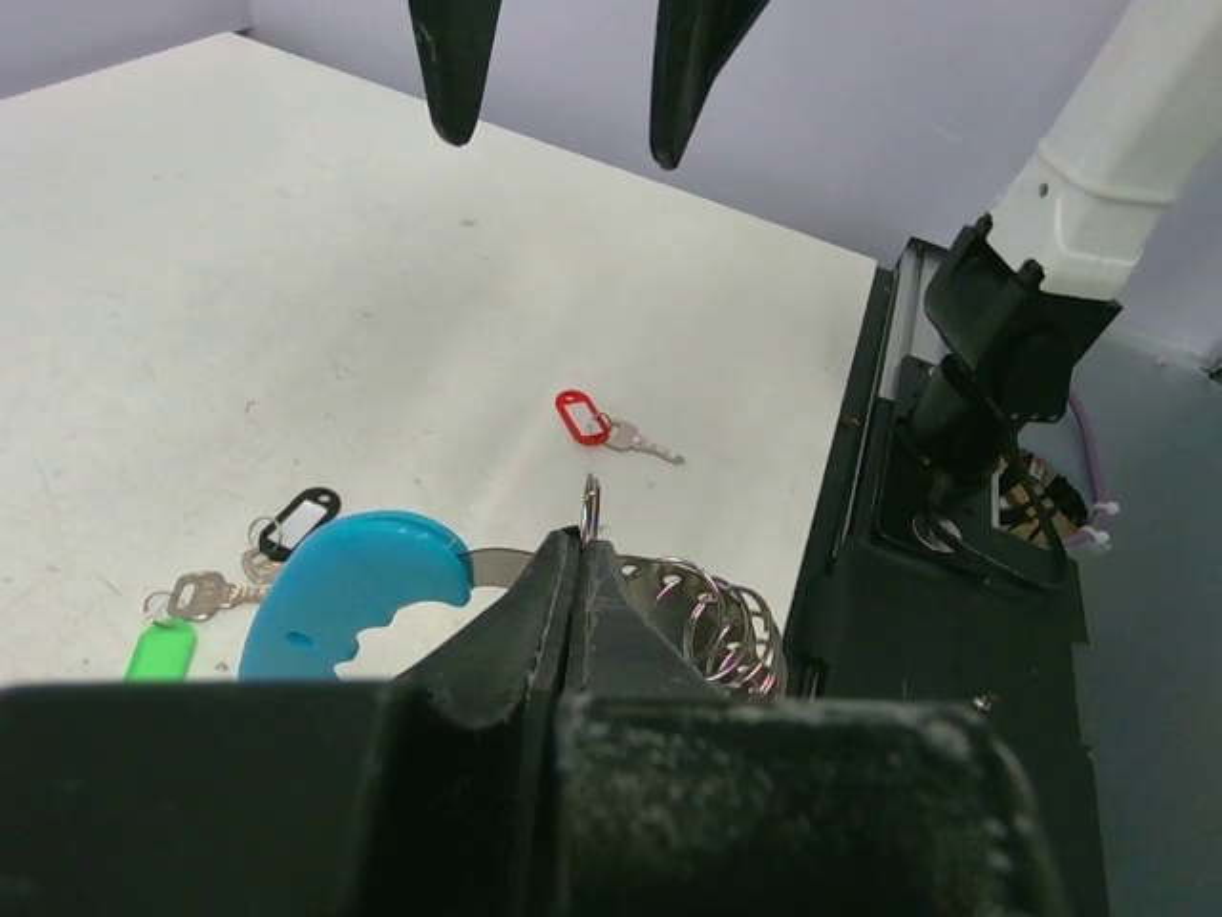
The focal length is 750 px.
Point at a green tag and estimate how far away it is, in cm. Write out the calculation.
Position in the image: (163, 654)
Endpoints: (134, 649), (193, 649)
Apparent span = 193 - 134 = 59 px
Actual span ~ 2.3 cm
Distance from the camera = focal length * actual span / apparent span = 750 * 2.3 / 59 = 29.2 cm
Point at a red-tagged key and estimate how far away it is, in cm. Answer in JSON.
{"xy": [587, 425], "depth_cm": 45.6}
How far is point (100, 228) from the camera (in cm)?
50.4
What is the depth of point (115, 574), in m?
0.335
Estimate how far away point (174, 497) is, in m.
0.369
